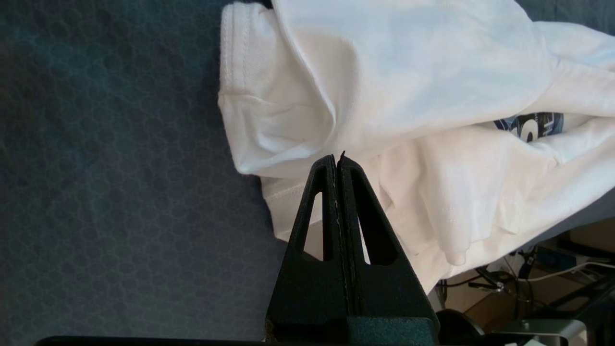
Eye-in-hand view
Input: Please estimate how far the point at x=325, y=111 lies from the point at x=58, y=288.
[A] 217 mm
[B] 147 mm
Output: [B] 147 mm
Input: Tell me the distance from the viewpoint to the point at x=328, y=20.
[A] 75 mm
[B] 42 mm
[C] 237 mm
[D] 134 mm
Output: [D] 134 mm
Input: what is distance between the point at x=545, y=102 and the point at x=328, y=20
[A] 1576 mm
[B] 773 mm
[C] 186 mm
[D] 379 mm
Output: [C] 186 mm
Input: The point at x=569, y=80 is further than the point at x=325, y=111 by how much?
[A] 165 mm
[B] 92 mm
Output: [B] 92 mm
Input: Depth check: is the point at x=545, y=102 in front of the point at x=408, y=67 from the camera's point of view?
[A] No
[B] Yes
Output: [A] No
Input: Which has the larger depth value, the point at x=58, y=288 or the point at x=362, y=276?
[A] the point at x=58, y=288
[B] the point at x=362, y=276
Output: [A] the point at x=58, y=288
